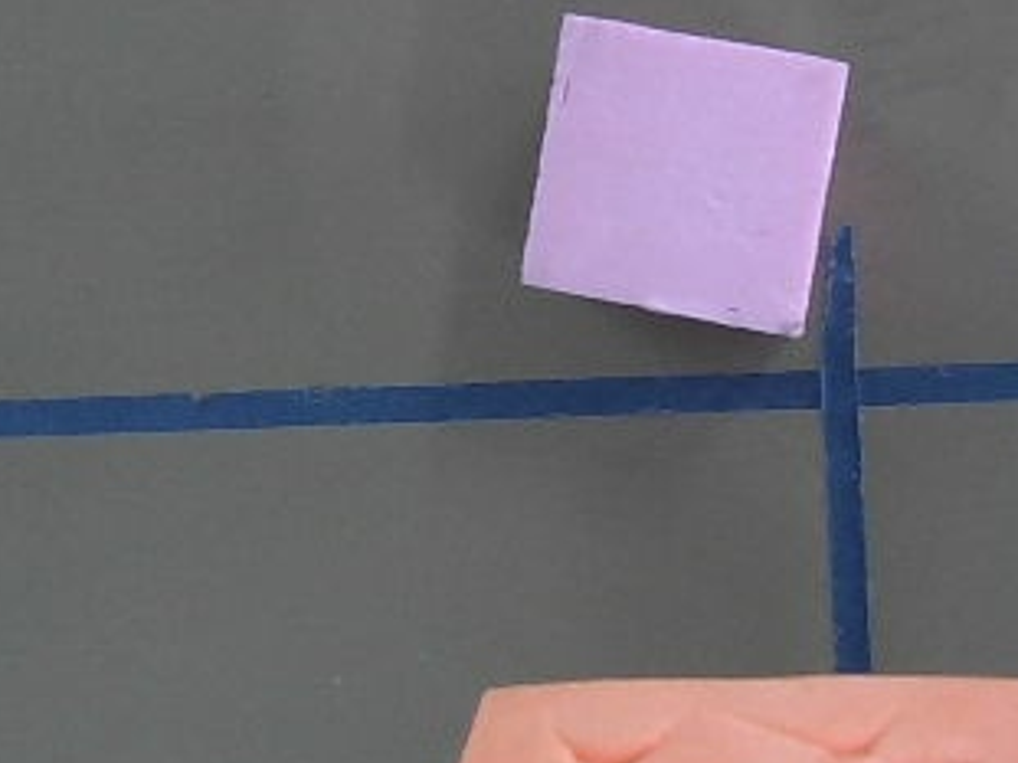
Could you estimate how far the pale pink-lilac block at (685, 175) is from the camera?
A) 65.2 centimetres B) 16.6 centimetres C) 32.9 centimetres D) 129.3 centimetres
C)
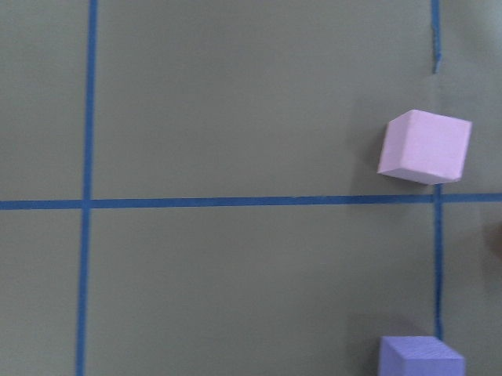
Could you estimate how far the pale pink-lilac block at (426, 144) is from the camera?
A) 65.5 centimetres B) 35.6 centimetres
B)
